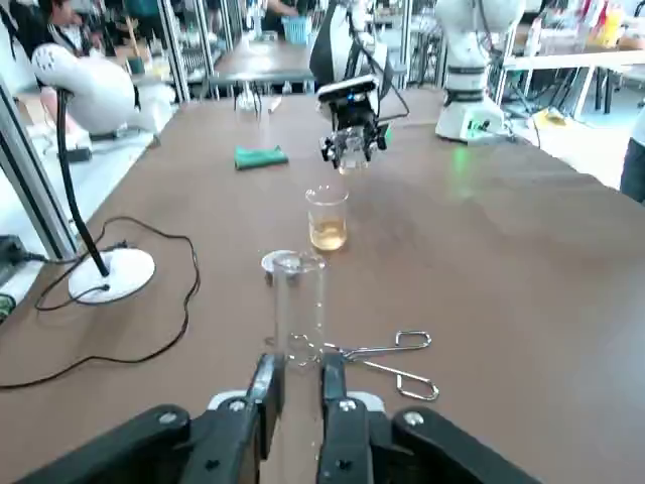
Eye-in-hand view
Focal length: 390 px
**distance camera the surface at [568, 328]
[metres]**
0.547 m.

**distance camera the surface at [589, 449]
[metres]**
0.406 m.

**Is the surface at [164, 209] or the surface at [284, 469] the nearer one?**
The surface at [284, 469].

**which of the surface at [593, 201] and the surface at [23, 338] does the camera see from farther away**
The surface at [593, 201].

**depth from camera for the surface at [271, 134]
[metres]**
1.309 m.

**what's the real distance the surface at [284, 469] to the surface at [271, 134]
[metres]**
1.261 m.

